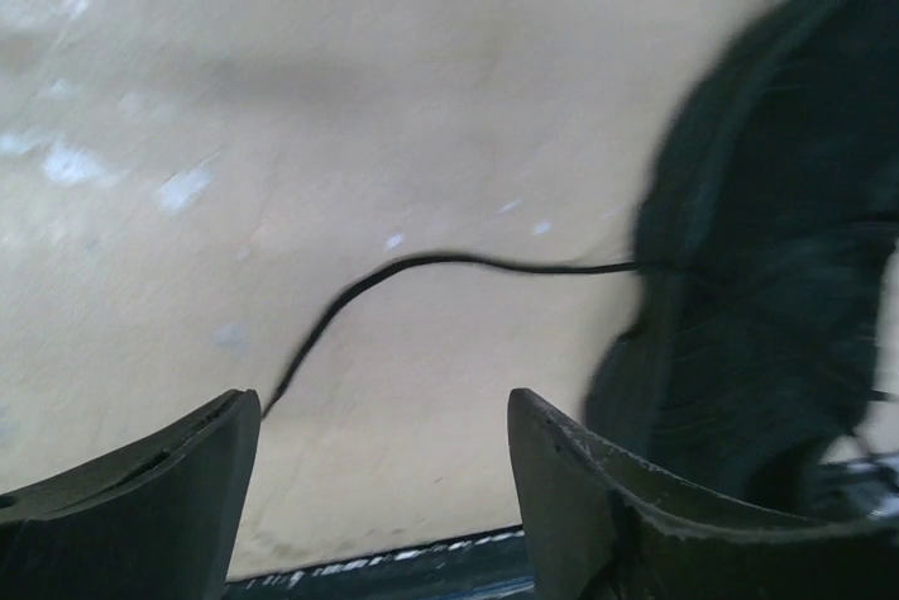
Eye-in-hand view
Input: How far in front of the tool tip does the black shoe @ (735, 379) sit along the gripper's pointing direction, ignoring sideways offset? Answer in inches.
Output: 2 in
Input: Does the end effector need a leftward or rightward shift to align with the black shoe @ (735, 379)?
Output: right
